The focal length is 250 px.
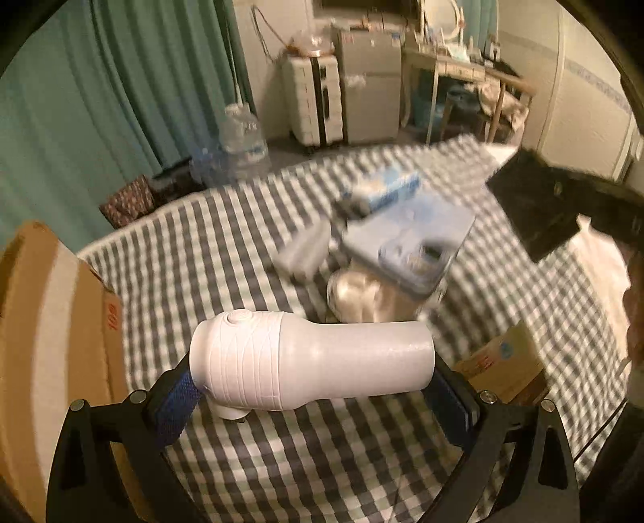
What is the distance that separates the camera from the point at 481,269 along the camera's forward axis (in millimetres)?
208

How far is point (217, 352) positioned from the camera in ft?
0.266

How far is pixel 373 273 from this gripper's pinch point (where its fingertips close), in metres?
0.076

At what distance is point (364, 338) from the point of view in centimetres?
9.0

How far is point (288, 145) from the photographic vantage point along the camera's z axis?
152.3cm

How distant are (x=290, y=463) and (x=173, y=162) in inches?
79.82

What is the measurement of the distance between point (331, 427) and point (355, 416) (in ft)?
0.063

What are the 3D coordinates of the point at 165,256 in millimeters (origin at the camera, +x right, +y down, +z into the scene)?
(-170, -22, 254)

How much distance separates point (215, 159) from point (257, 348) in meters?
1.402

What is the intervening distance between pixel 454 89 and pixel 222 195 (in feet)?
5.024

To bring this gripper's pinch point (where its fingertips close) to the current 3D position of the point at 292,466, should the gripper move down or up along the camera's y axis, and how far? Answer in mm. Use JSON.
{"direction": "down", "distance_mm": 103}

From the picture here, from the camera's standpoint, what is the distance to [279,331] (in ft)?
0.286

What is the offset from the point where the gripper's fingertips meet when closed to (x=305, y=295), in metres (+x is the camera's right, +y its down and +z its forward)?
(-0.005, -0.017, 0.083)

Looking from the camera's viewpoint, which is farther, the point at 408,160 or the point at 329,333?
the point at 408,160

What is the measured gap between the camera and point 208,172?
1.237 m

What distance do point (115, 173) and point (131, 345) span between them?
1.513m

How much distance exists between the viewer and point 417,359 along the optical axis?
8.5cm

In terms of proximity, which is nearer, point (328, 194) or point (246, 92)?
point (328, 194)

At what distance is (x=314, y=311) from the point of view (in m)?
0.205

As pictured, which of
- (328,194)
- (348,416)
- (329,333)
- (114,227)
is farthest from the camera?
(114,227)

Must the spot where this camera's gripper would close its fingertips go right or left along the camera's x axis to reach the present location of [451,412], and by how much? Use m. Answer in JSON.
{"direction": "right", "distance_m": 0.049}

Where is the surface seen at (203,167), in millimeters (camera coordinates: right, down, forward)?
(-610, -611, 1212)

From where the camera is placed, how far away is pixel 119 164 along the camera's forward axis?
109.2 centimetres

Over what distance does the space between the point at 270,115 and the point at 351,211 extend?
1.651 m

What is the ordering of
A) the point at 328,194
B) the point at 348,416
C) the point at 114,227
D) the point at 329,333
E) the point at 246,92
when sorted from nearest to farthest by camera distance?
the point at 329,333, the point at 348,416, the point at 328,194, the point at 114,227, the point at 246,92

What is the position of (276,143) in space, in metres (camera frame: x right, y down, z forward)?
(-0.246, -0.923, 1.550)

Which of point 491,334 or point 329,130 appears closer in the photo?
point 491,334
